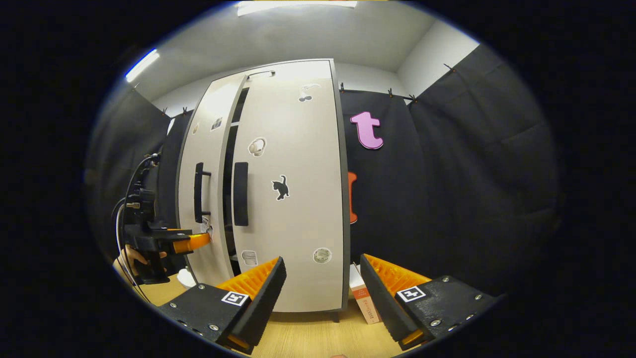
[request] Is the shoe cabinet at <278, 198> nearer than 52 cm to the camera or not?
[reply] Yes
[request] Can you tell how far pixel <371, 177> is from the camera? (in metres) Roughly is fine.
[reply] Looks like 0.87 m.
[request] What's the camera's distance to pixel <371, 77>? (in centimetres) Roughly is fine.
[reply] 152 cm.
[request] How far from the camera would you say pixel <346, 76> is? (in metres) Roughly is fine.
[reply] Close to 1.52 m.
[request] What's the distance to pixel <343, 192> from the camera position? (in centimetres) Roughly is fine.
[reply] Somewhere near 38 cm.
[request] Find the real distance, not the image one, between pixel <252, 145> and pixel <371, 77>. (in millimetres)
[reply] 1989 mm
